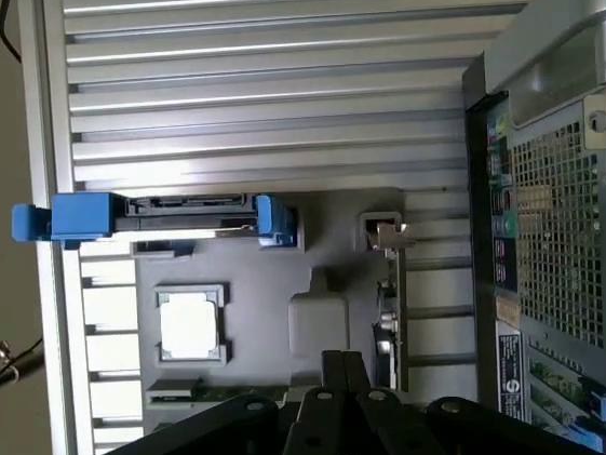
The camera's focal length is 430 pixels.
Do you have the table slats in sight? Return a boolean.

true

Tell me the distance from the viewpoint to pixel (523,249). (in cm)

It's about 27.1 cm away.

